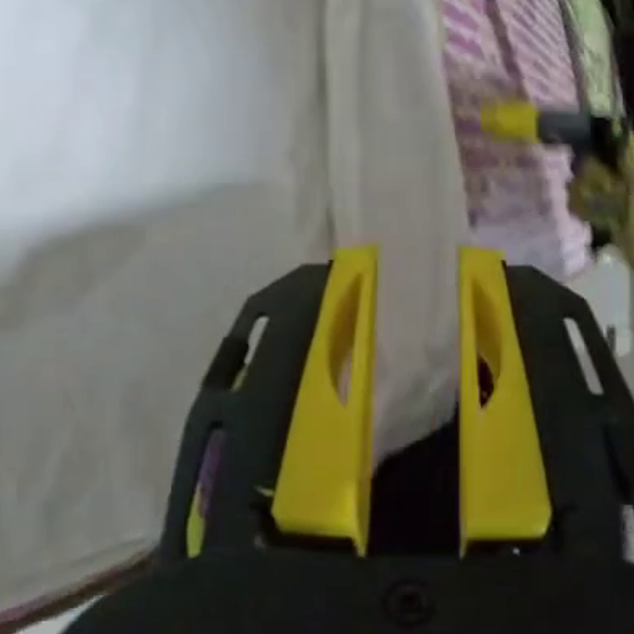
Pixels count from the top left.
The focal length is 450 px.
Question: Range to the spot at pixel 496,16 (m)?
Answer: 0.459 metres

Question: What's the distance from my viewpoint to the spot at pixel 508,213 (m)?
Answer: 0.489 metres

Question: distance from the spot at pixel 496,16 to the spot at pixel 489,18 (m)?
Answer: 0.027 metres

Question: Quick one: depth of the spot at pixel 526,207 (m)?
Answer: 0.535 metres

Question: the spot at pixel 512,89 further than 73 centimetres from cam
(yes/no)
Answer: No

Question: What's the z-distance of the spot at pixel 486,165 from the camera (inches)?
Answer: 17.5 inches

